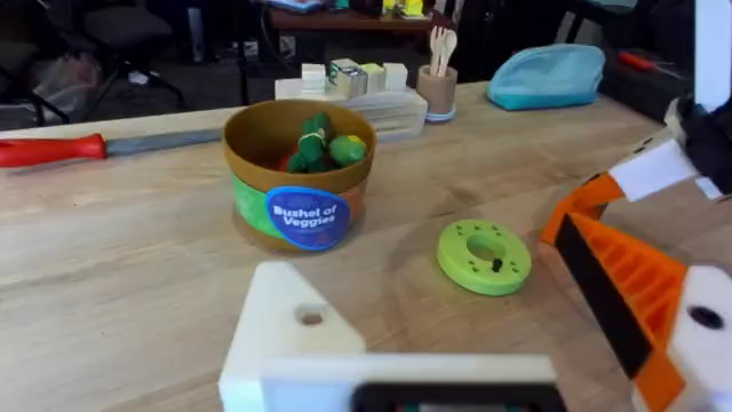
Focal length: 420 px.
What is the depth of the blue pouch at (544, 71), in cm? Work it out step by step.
Real span ≈ 9.8 cm
Opposite edges: (543, 47), (547, 107)
Span in the image = √((547 - 543)² + (107 - 47)²) = 60 px
Distance from the camera = focal length × real span / span in the image = 420 × 9.8 / 60 = 68.6 cm
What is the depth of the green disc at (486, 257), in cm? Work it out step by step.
Real span ≈ 8.6 cm
Opposite edges: (440, 234), (526, 277)
Span in the image = √((526 - 440)² + (277 - 234)²) = 96 px
Distance from the camera = focal length × real span / span in the image = 420 × 8.6 / 96 = 37.6 cm
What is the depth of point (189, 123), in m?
0.56
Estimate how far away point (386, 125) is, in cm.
57.4
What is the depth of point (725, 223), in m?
0.51
